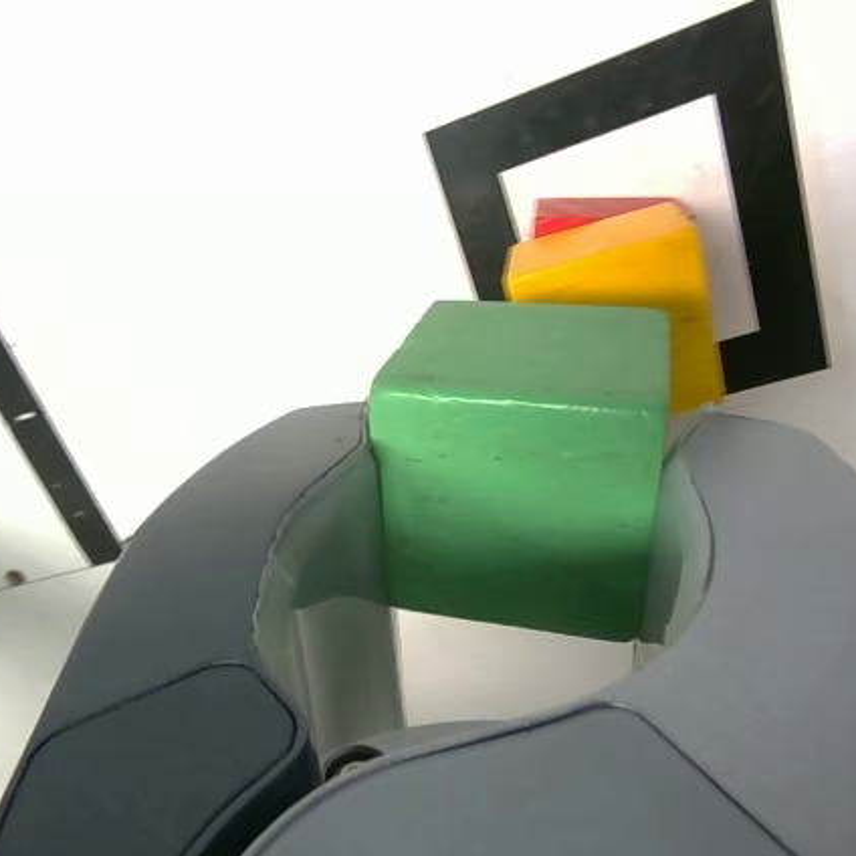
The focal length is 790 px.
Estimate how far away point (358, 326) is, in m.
0.265
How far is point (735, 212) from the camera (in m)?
0.229
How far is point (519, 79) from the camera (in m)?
0.223
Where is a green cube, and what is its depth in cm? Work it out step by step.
Position in the image: (521, 467)
Edges: (376, 458), (660, 476)
Apparent size = √((660 - 376)² + (476 - 458)²) = 285 px
Real size ≈ 3.7 cm
Depth = focal length × real size / apparent size = 790 × 3.7 / 285 = 10.3 cm
